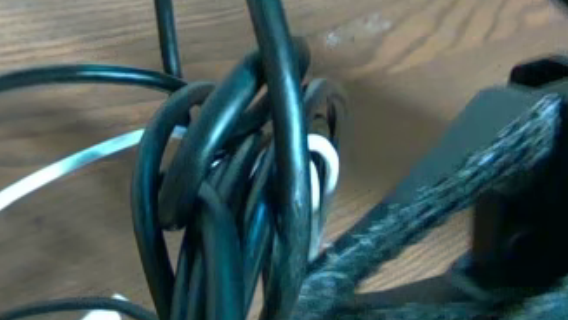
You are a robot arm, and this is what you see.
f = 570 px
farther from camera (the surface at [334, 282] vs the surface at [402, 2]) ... surface at [402, 2]
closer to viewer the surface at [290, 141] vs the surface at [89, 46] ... surface at [290, 141]
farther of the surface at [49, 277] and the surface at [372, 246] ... surface at [49, 277]
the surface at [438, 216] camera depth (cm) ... 13
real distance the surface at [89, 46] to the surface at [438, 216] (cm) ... 27
